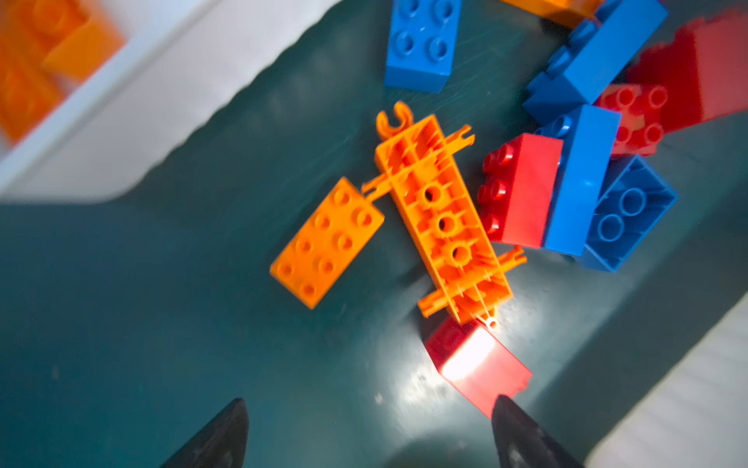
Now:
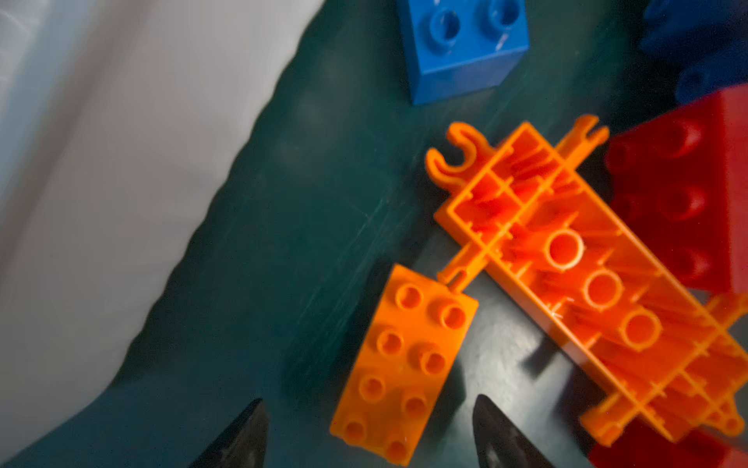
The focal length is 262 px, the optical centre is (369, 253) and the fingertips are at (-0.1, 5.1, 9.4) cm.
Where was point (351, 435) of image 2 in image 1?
[282, 273]
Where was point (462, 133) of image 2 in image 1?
[401, 110]
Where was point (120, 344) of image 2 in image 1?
[142, 162]
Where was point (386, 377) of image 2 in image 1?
[315, 244]
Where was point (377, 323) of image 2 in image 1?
[319, 210]
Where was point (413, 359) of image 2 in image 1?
[334, 239]
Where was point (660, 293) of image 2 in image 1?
[476, 238]
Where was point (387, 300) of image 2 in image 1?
[329, 197]
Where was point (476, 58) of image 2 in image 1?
[419, 69]
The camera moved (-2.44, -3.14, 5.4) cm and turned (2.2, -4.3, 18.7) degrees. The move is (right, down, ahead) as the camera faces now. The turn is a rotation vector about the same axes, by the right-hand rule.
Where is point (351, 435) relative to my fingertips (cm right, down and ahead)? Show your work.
Same point in image 1: (282, 273)
Lens distortion: small, but non-square pixels can throw off triangulation
Depth by eye ≈ 9.0 cm
Right of the camera ≈ -0.6 cm
Down from the camera ≈ 5.8 cm
Offset = (right, down, depth) - fingertips = (-0.6, 5.8, 9.0) - (-0.1, 5.1, 9.4) = (-0.5, 0.7, -0.4) cm
Is that point where the fingertips would close? yes
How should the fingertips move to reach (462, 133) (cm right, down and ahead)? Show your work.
Same point in image 1: (401, 110)
Lens distortion: small
With the camera's turn undone = (401, 110) rotated by (-2.2, 4.3, -18.7) degrees = (374, 116)
Shift in x = 374 - 462 = -88 px
Pixels from centre = 374 - 369 = 5 px
Depth = (focal length · move right - pixels from centre · move ahead) / shift = (262 · (-2.44) - 5 · 5.4) / (-88) = (-639.28 - 27) / (-88) = -666.28 / (-88) = 7.6 cm
Right of the camera ≈ 2.7 cm
Down from the camera ≈ -3.2 cm
Offset = (right, down, depth) - fingertips = (2.7, -3.2, 7.6) - (-0.1, 5.1, 9.4) = (2.8, -8.3, -1.8) cm
Is that point where the fingertips would close? no
